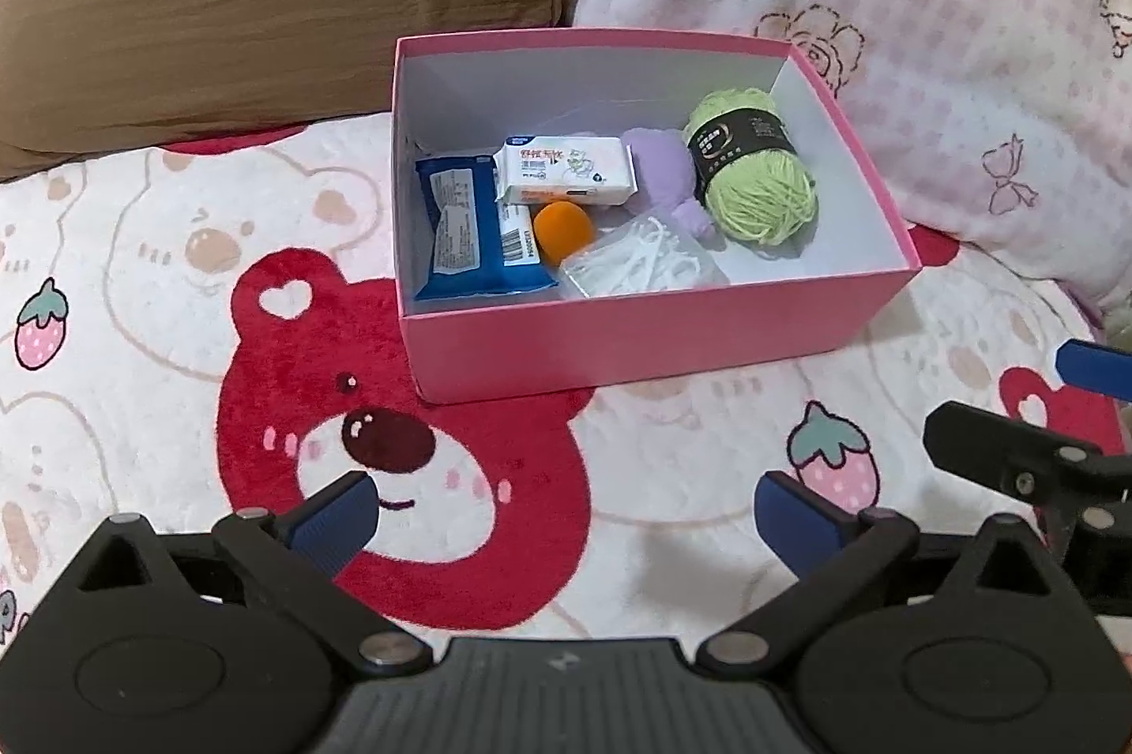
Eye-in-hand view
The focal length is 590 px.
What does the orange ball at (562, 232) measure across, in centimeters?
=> 3.6 centimeters.
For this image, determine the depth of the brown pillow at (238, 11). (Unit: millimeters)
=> 344 millimeters.
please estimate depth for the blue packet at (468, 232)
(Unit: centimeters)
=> 35.6 centimeters.
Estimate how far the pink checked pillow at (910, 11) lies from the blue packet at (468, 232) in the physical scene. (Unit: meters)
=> 0.375 meters.
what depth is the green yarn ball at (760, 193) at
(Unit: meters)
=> 0.356 meters.
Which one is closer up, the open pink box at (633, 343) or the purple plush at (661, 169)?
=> The open pink box.
